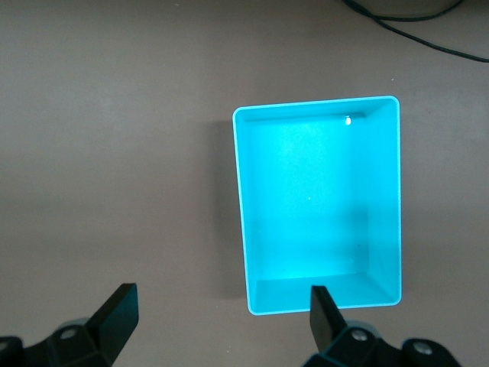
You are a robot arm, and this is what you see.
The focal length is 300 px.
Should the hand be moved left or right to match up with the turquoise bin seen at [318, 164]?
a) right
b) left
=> a
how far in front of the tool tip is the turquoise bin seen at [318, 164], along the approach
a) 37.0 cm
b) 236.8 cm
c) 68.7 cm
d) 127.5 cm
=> a
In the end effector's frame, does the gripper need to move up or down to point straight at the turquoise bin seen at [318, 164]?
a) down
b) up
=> b
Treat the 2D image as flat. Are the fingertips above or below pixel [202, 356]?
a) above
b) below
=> a
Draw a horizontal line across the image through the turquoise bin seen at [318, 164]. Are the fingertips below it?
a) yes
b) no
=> a
